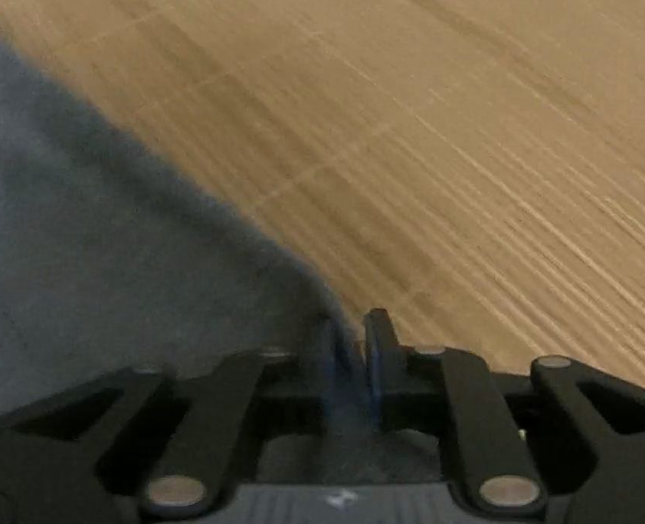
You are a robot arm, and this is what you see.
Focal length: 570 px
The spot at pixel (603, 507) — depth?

Around 5.2 cm.

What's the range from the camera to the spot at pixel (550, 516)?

5.4 cm.

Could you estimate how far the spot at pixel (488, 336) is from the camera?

Somewhere near 19.1 cm.

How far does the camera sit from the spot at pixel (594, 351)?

About 19.2 cm from the camera.

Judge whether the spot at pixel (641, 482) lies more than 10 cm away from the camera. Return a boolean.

false

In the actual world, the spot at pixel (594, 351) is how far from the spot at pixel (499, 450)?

Just about 14.6 cm.

